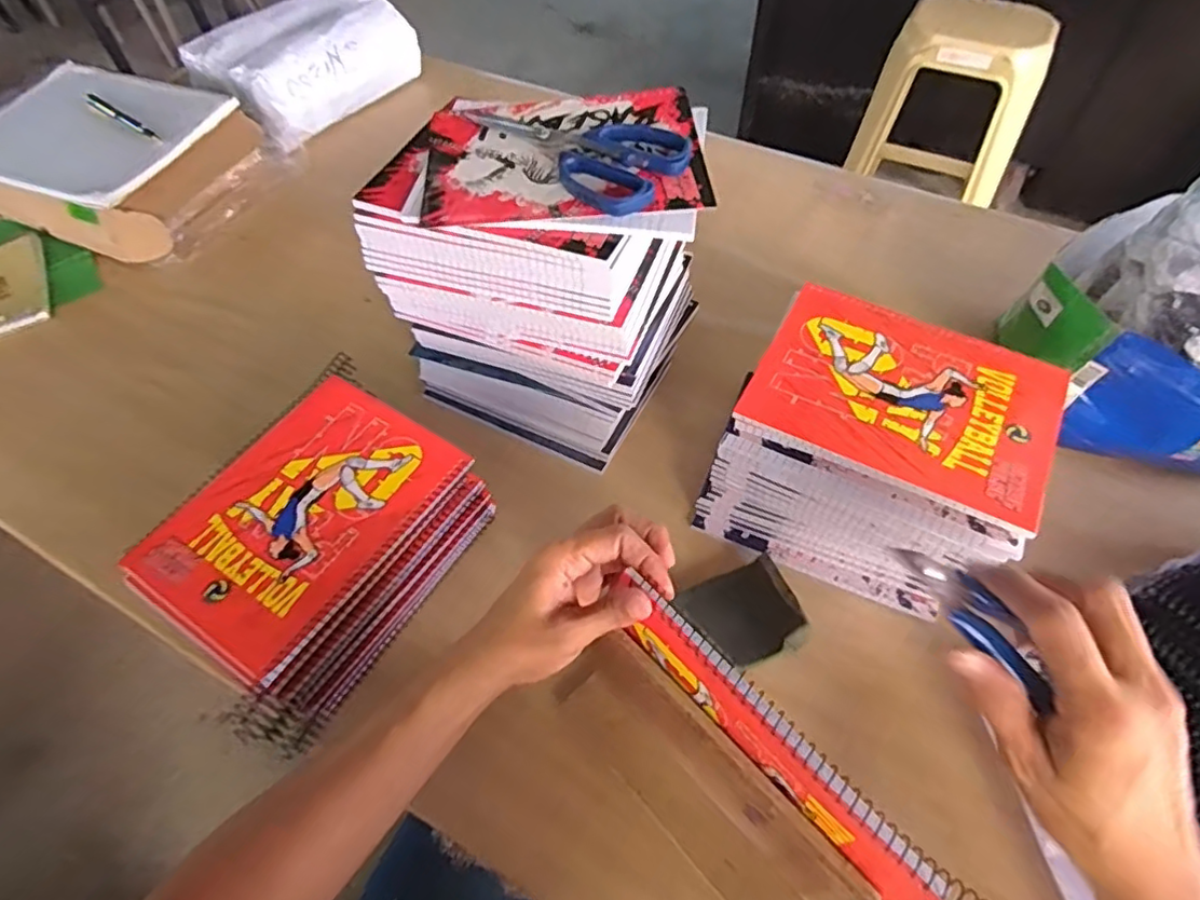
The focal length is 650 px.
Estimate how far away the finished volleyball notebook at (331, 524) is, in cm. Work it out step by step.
Edge pixels: (392, 407), (185, 630)
Actual size ≈ 21.9 cm
Apparent size = √((392 - 185)² + (630 - 407)²) = 304 px
Distance from the camera = focal length × actual size / apparent size = 650 × 21.9 / 304 = 46.8 cm
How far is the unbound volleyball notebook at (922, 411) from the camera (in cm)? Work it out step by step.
Edge pixels: (769, 343), (1053, 457)
Actual size ≈ 21.5 cm
Apparent size = √((1053 - 769)² + (457 - 343)²) = 306 px
Distance from the camera = focal length × actual size / apparent size = 650 × 21.5 / 306 = 45.7 cm
